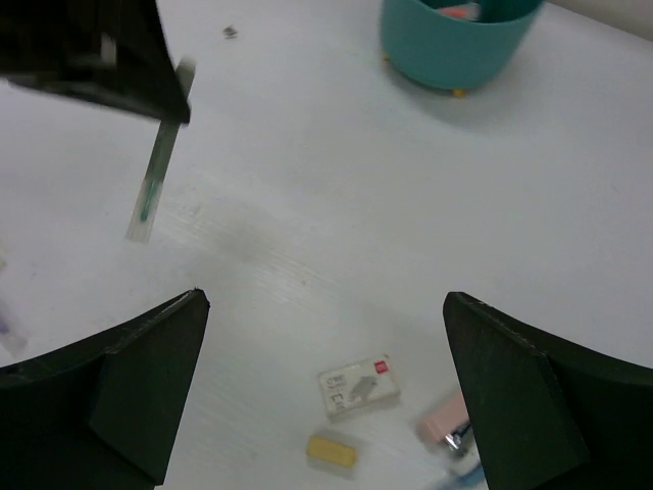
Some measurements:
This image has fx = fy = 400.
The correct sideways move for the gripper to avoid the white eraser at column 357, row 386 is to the left.
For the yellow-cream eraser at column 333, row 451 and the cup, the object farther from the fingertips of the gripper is the cup.
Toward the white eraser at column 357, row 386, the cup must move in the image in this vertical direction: down.
